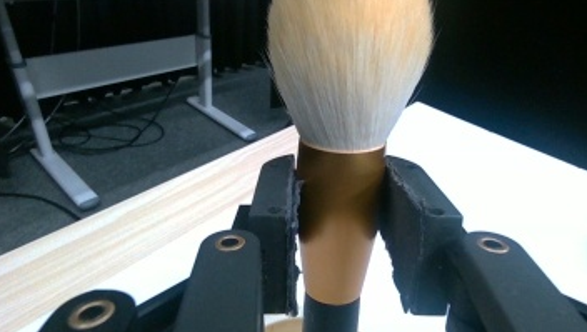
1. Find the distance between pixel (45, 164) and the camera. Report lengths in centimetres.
138.5cm
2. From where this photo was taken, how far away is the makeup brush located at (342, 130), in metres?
0.087m
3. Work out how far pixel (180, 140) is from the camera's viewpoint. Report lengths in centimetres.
166.5cm
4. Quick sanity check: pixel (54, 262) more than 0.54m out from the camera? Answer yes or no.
No
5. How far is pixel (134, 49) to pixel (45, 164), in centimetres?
56.8cm
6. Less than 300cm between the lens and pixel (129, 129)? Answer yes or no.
Yes
